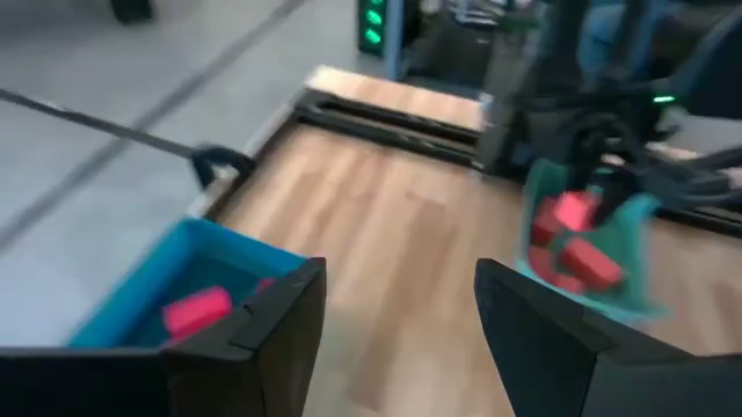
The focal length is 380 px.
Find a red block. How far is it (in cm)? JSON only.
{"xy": [583, 260], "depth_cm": 44.1}
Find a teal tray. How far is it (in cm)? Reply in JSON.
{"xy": [547, 185], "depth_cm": 49.8}
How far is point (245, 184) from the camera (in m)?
0.546
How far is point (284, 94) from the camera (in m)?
2.186
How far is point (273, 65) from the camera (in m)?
2.397
